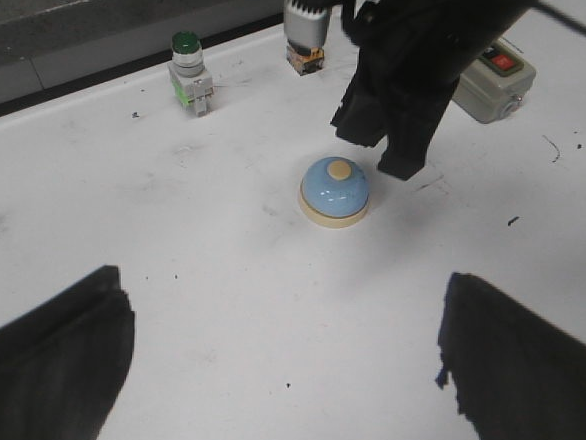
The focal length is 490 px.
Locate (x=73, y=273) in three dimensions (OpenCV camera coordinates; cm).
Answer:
(-17.2, 4.2, 39.0)

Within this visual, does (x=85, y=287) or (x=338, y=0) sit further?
(x=338, y=0)

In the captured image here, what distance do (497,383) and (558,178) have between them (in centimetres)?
44.7

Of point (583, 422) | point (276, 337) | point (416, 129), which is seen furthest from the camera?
point (276, 337)

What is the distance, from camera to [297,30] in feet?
0.844

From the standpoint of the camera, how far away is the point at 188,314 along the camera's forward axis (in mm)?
378

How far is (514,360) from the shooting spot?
8.4cm

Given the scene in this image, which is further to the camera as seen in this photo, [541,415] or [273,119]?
[273,119]

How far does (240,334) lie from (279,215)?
0.110 meters

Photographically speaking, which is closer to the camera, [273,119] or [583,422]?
[583,422]

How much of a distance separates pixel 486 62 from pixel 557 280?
0.217 m

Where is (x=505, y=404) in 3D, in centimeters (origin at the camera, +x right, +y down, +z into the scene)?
(3.6, 3.1, 8.5)

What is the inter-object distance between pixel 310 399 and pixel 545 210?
0.899 ft

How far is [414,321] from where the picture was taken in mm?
384

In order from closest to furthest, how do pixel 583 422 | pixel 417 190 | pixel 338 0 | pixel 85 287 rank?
pixel 583 422
pixel 85 287
pixel 338 0
pixel 417 190

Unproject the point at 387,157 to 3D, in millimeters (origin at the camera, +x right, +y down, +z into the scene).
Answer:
(53, -35, 271)

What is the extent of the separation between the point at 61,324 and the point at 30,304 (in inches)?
13.26

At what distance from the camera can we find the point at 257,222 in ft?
1.395

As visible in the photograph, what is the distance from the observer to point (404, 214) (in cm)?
43.9

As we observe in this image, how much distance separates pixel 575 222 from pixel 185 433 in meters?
0.369

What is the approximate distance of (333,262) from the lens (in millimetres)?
408

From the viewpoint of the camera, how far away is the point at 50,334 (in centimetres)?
7.8

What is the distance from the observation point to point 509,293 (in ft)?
1.319
